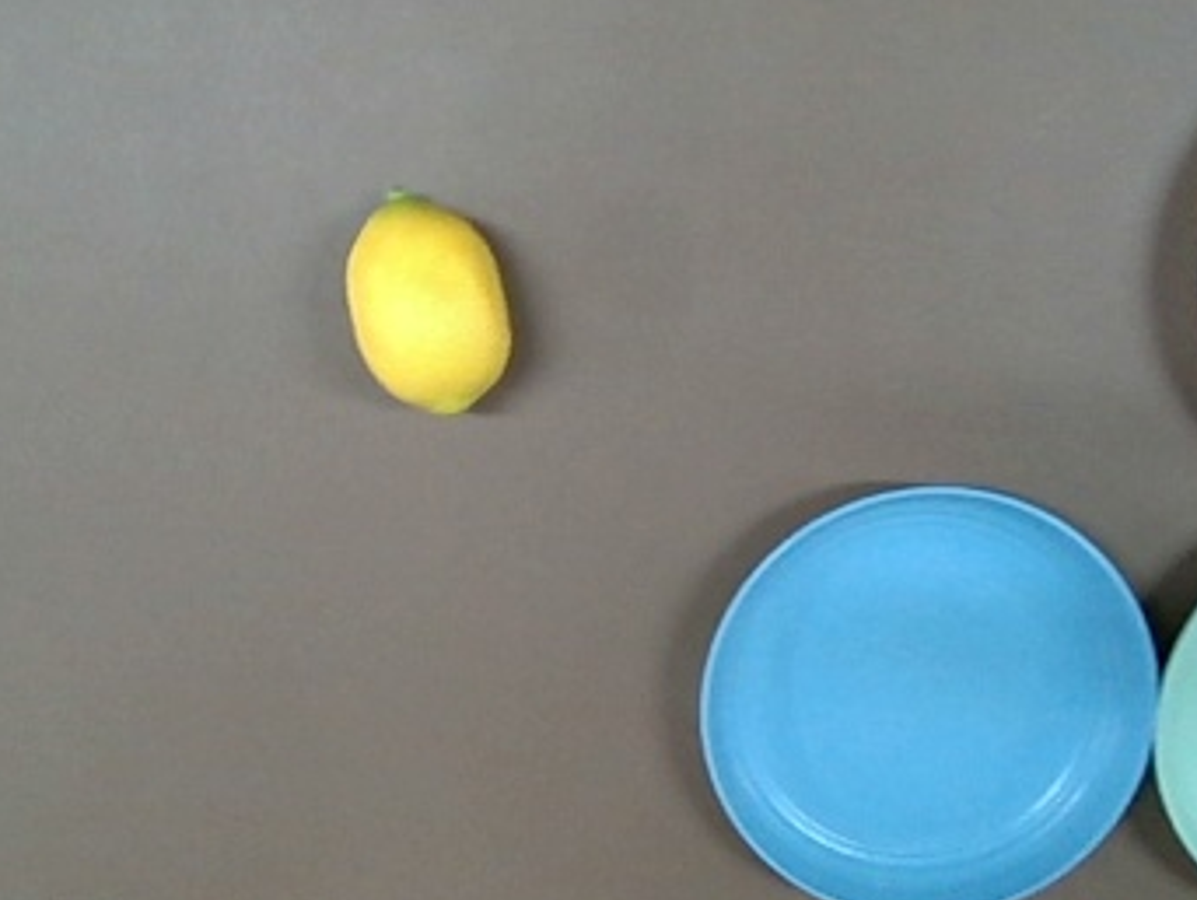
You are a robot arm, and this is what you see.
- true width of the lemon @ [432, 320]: 6.1 cm
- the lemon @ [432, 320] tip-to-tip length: 9.1 cm
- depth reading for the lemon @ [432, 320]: 53.2 cm
